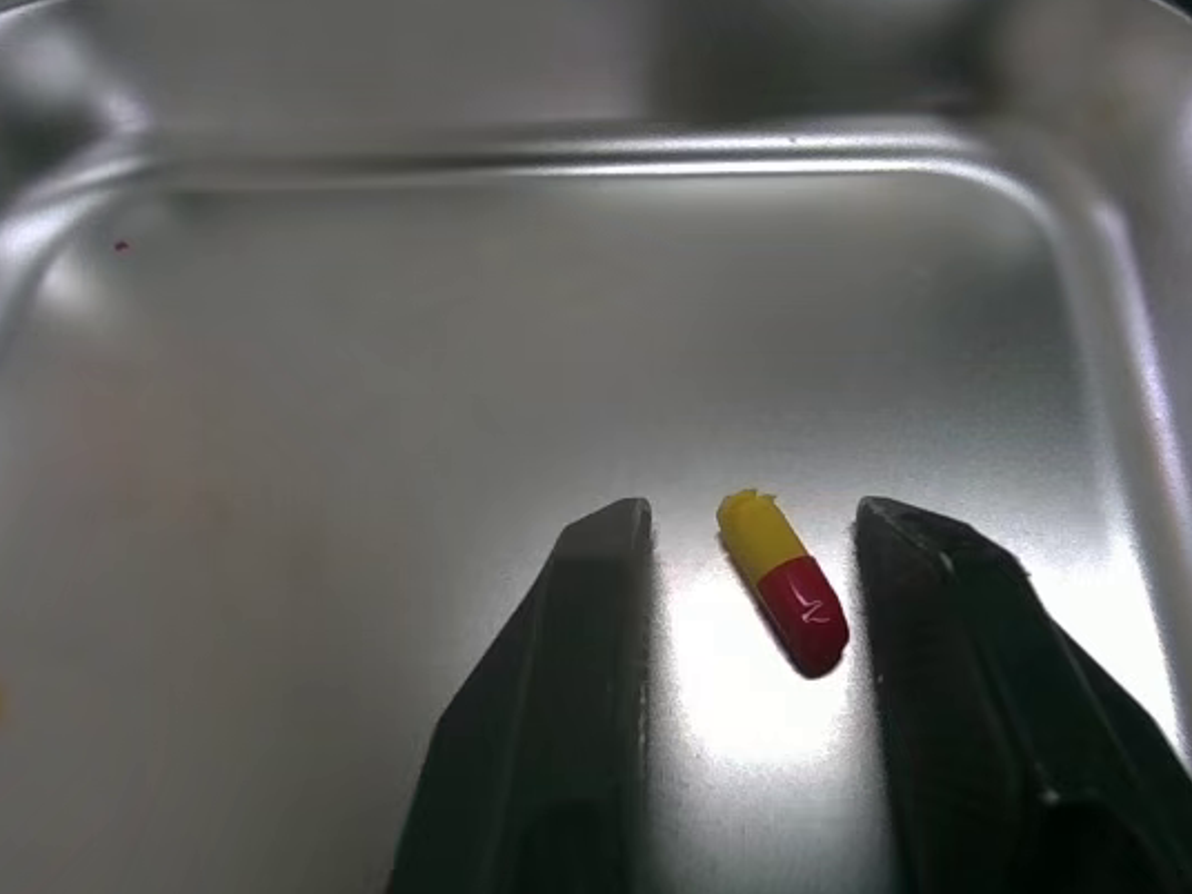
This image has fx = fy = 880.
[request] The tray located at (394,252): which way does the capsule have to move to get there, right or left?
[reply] left
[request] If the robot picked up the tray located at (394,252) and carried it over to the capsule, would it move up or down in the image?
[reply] down
